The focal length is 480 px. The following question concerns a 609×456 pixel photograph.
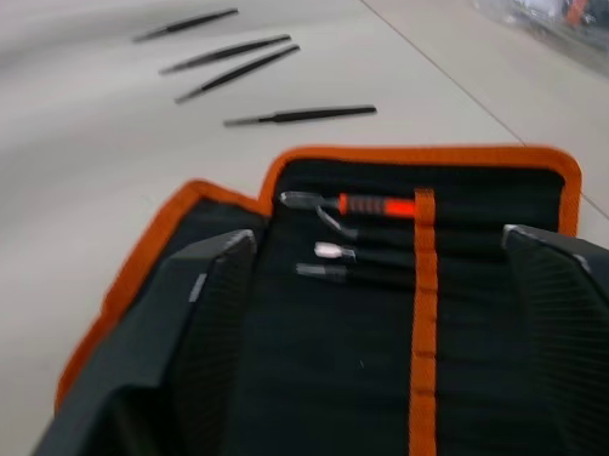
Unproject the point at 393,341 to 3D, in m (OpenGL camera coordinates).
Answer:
(0.041, -0.051, -0.214)

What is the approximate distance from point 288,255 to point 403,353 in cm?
8.0

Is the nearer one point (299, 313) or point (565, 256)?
point (565, 256)

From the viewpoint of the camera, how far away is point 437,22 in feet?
1.502

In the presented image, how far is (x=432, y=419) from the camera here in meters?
0.188

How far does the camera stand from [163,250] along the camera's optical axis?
235 mm

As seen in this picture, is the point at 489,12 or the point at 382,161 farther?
the point at 489,12

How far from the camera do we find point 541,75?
0.377 m

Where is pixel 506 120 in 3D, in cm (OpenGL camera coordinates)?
(14.7, 7.8, -33.3)

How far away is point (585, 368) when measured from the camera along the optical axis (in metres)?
0.068

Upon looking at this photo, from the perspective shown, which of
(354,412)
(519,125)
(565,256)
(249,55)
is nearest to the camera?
(565,256)

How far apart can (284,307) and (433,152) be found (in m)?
0.121

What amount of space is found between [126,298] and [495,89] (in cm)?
31.0

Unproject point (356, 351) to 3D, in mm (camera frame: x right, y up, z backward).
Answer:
(23, -55, -212)

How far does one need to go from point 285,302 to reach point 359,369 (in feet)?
0.162

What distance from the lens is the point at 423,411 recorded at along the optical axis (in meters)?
0.190

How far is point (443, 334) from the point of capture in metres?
0.212

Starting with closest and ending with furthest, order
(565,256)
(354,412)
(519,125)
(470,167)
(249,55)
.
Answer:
(565,256), (354,412), (470,167), (519,125), (249,55)

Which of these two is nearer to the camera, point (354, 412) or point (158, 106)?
point (354, 412)

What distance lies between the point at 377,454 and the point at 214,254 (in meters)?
0.138

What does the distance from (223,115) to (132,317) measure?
0.309 m

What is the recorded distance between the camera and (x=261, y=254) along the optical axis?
25.5cm

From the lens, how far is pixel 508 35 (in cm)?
43.2
